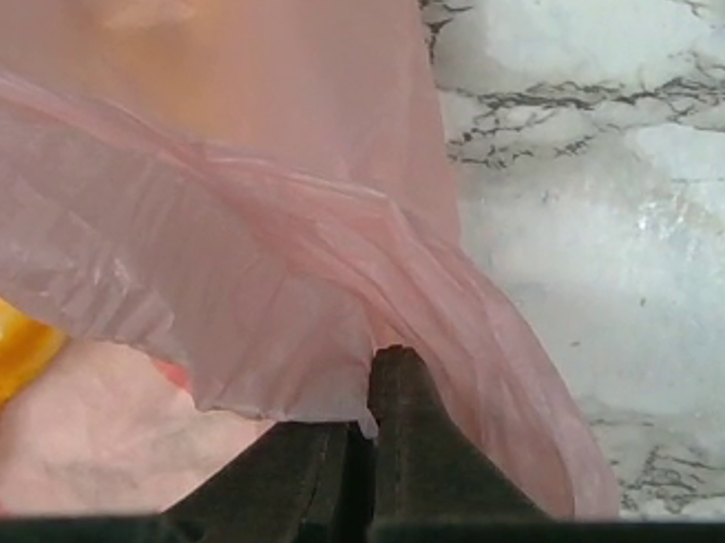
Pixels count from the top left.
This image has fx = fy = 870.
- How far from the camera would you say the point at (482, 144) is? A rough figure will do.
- Approx. 26 centimeters
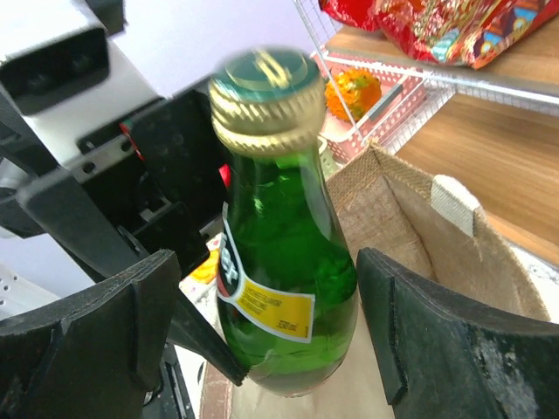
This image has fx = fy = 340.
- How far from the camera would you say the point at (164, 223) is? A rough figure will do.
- Approx. 19 centimeters
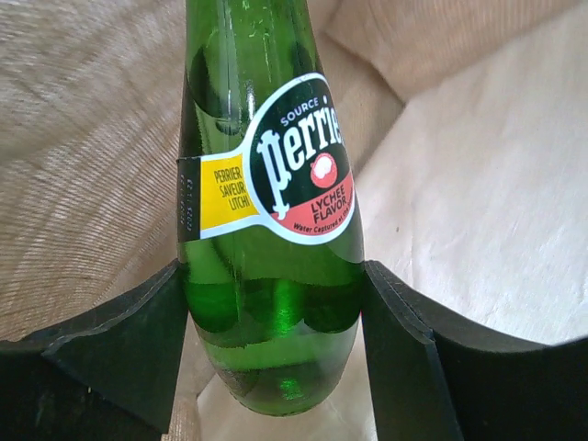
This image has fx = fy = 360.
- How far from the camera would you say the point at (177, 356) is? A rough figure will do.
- Approx. 12 centimeters
